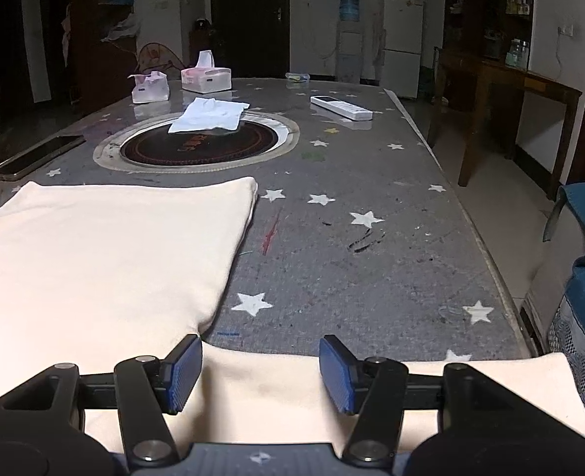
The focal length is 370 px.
Let me know the depth of the spot at (x=151, y=281). 23.6 centimeters
I want to know how far the spot at (x=48, y=115) is from the camera. 360.2 centimeters
Which has the larger depth value, the spot at (x=58, y=74) or the spot at (x=84, y=360)? The spot at (x=58, y=74)
From where the camera stands, is the spot at (x=319, y=308) or the spot at (x=85, y=104) closer? The spot at (x=319, y=308)
distance from camera to the spot at (x=285, y=122)? 60.1 centimeters
